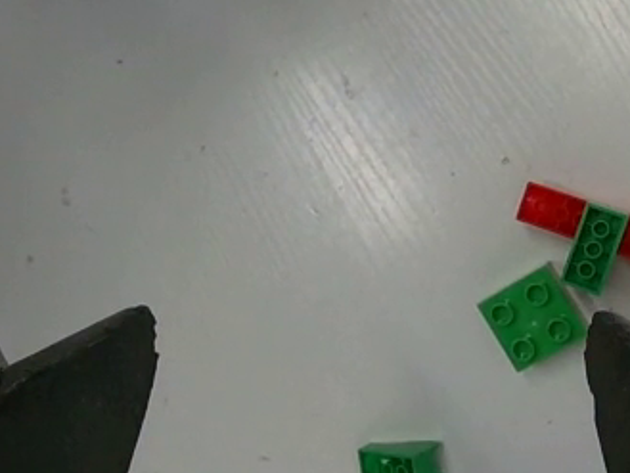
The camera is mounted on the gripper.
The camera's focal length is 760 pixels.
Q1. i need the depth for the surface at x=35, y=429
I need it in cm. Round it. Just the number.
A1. 11

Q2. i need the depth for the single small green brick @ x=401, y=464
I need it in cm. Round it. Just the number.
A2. 32

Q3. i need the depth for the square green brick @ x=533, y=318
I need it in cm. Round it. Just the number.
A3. 29

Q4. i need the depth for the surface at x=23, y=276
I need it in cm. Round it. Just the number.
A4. 41

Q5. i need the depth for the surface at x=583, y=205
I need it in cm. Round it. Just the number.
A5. 27

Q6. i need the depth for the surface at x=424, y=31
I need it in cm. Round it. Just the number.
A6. 31

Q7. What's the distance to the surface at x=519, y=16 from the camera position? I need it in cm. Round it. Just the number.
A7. 30

